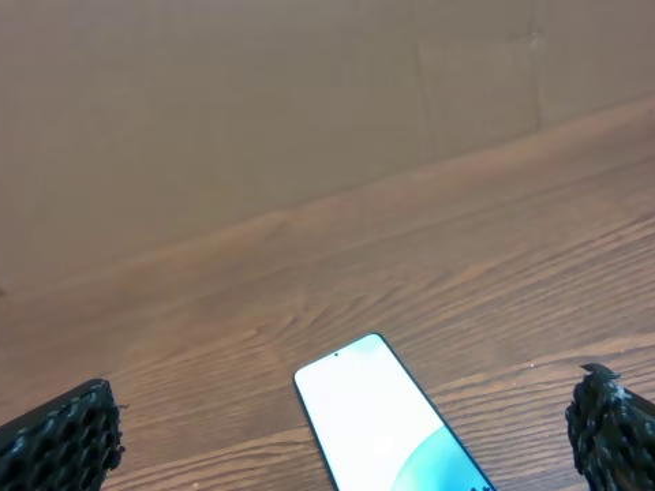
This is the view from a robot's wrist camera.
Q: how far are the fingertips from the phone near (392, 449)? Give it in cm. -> 18.8 cm
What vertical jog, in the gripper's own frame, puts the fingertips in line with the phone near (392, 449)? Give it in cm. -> 14.9 cm down
